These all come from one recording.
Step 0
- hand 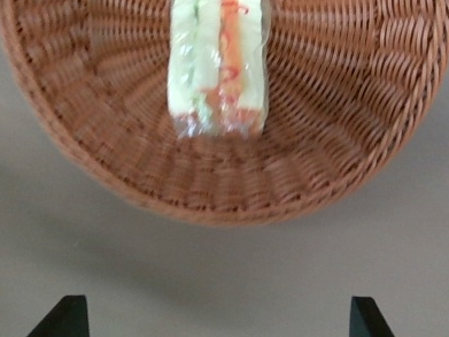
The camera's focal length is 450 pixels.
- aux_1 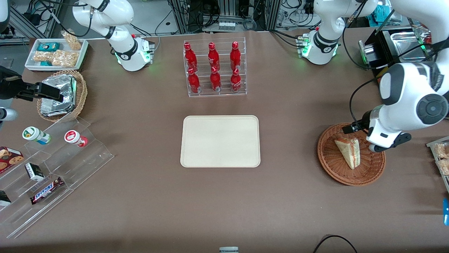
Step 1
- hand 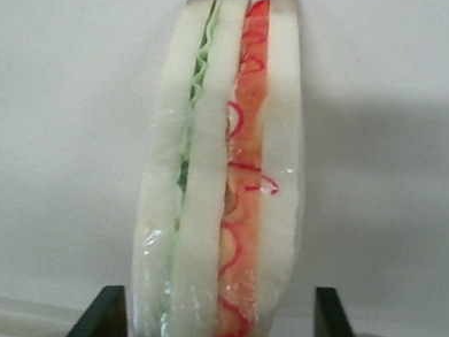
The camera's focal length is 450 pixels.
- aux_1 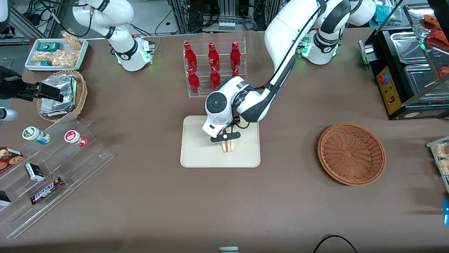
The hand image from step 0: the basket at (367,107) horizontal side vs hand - Right.
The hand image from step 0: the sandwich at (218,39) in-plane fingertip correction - Left by 7 mm, then up by 102 mm.
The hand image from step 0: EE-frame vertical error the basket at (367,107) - Up by 63 mm.
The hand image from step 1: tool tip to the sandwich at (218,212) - 48 mm.
